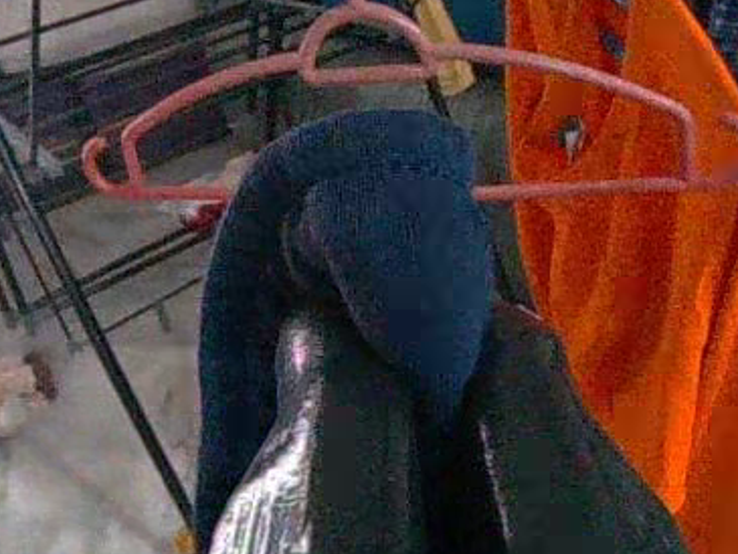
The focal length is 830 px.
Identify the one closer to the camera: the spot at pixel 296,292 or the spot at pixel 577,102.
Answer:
spot at pixel 296,292
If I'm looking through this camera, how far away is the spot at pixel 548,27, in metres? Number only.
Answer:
0.567
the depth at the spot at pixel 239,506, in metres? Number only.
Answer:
0.065
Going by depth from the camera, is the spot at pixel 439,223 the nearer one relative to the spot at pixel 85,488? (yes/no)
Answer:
yes
